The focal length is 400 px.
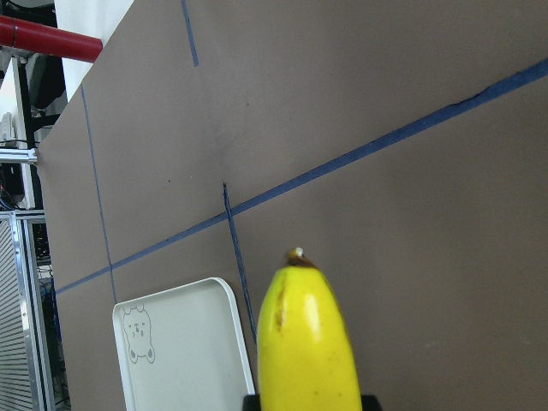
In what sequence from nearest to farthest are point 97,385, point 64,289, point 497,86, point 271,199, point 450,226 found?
point 497,86 → point 450,226 → point 271,199 → point 97,385 → point 64,289

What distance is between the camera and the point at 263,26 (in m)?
0.434

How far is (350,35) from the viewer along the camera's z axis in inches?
13.99

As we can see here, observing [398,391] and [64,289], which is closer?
[398,391]

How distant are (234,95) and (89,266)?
58.4 cm

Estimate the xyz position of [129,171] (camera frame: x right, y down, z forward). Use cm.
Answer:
(-25.4, -5.7, 69.3)

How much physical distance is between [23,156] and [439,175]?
1.126 metres

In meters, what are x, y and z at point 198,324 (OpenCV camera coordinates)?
(-0.108, 0.168, 0.556)

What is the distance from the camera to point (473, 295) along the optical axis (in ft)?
0.950

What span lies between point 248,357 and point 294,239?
0.557ft

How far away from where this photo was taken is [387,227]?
33.8 centimetres

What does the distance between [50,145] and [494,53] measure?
3.446ft

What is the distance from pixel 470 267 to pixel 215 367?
1.210ft

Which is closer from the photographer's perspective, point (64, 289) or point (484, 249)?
point (484, 249)

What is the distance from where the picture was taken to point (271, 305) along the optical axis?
0.460 ft

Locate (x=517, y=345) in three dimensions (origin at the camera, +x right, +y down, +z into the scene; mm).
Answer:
(166, 97, 270)

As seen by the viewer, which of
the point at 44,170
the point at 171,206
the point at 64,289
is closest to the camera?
the point at 171,206

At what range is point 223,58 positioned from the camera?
0.488 meters

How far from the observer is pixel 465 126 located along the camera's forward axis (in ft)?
0.947

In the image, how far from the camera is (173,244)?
598mm

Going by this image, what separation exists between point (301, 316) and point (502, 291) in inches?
8.19

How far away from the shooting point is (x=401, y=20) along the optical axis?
1.050ft

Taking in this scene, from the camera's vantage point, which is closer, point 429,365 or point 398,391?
point 429,365
